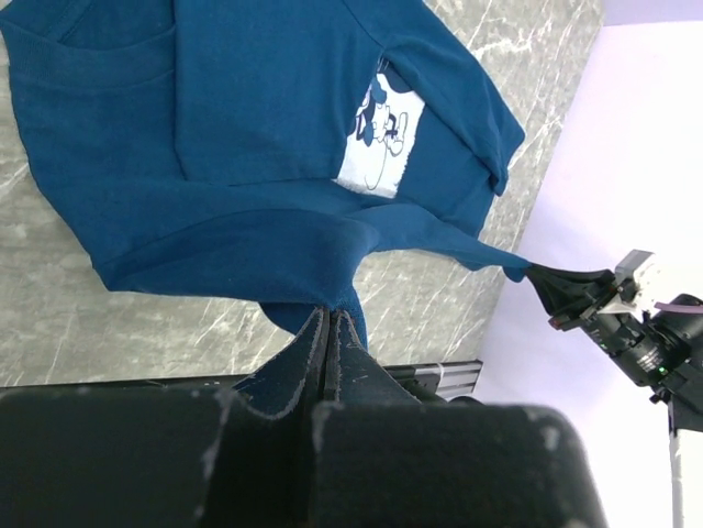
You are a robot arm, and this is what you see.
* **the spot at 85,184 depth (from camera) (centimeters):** 26.6
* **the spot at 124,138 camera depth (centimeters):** 27.6
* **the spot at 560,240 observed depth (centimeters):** 81.9
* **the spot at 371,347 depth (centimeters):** 57.2
